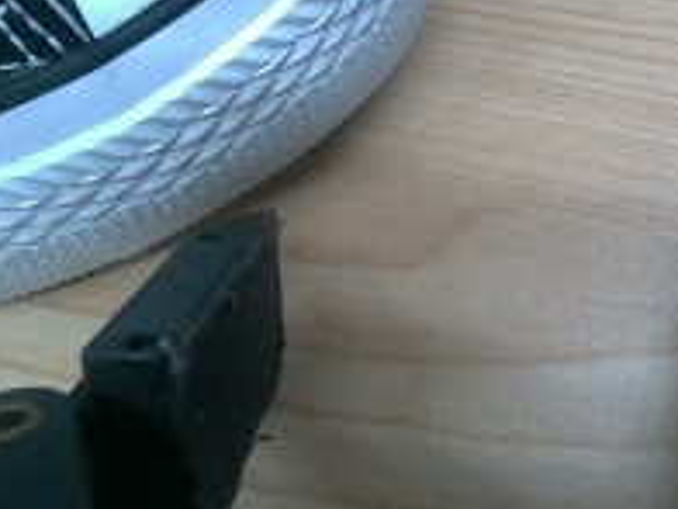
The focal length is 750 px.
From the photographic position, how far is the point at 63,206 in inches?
3.73

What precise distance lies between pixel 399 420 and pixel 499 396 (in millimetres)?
14

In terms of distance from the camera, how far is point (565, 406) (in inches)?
3.95

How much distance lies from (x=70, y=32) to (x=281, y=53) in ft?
0.08

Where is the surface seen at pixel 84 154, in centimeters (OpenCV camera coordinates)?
(-2.8, -1.2, 9.0)

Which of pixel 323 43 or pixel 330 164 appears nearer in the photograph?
pixel 323 43

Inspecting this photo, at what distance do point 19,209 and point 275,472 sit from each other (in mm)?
45

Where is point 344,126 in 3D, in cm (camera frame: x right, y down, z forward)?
(0.1, -2.2, 12.7)

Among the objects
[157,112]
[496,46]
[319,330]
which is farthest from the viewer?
[496,46]

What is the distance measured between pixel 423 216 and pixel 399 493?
1.65 inches

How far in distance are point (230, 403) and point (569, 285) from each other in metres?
0.06

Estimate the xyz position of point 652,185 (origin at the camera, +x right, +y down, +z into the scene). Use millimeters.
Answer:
(50, -11, 115)

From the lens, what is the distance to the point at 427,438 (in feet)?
0.33

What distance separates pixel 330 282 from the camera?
0.11m

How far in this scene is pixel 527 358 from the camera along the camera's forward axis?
0.10 meters

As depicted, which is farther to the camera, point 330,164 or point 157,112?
point 330,164

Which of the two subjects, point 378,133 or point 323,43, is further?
point 378,133

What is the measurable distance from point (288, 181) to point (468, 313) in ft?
0.12

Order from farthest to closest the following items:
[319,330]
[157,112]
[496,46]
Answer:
[496,46] > [319,330] > [157,112]

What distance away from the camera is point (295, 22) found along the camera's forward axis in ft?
0.30

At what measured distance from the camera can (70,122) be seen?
89 mm

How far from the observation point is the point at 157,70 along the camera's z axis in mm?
89

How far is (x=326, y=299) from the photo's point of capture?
0.11 metres
